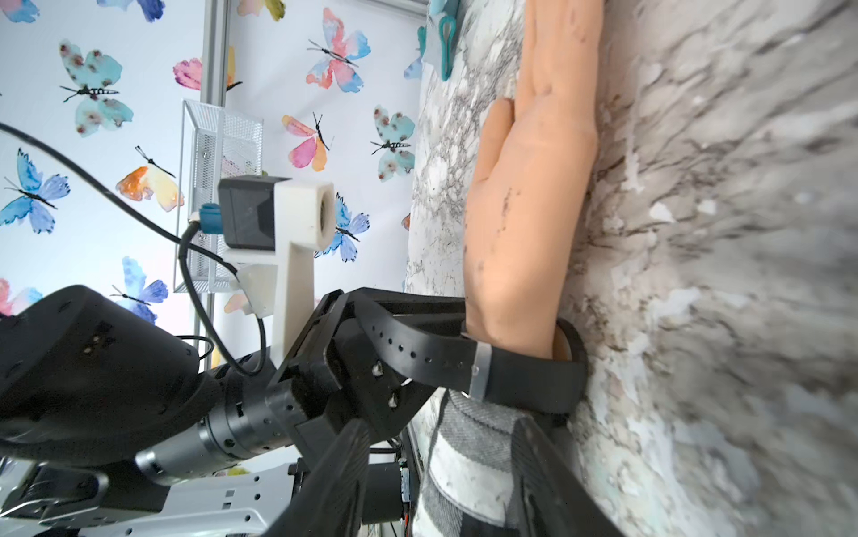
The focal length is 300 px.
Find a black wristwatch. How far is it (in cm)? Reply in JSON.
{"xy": [496, 375], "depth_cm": 11.4}
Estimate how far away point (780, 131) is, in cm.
7.3
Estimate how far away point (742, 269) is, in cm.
7.8
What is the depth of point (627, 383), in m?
0.11
